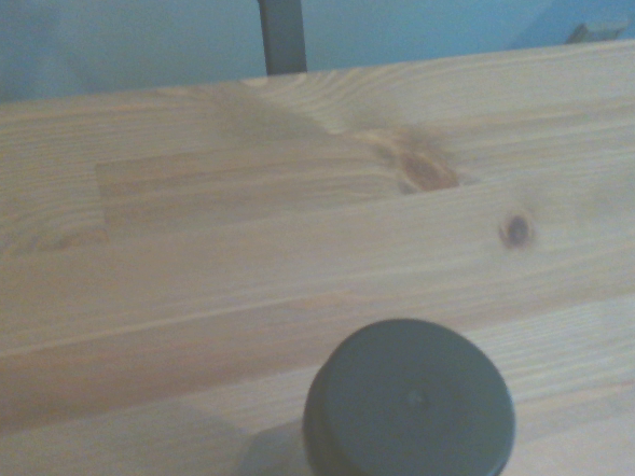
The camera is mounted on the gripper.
**Question:** Which is at less depth: the spot at pixel [184, 335] or the spot at pixel [487, 114]?
**Answer:** spot at pixel [184, 335]

**Question:** Range to the spot at pixel [524, 473]? Answer in meters. Round it.
**Answer:** 0.33

**Question:** Camera distance of the spot at pixel [537, 441]? Answer in meters. Round it.
**Answer:** 0.33

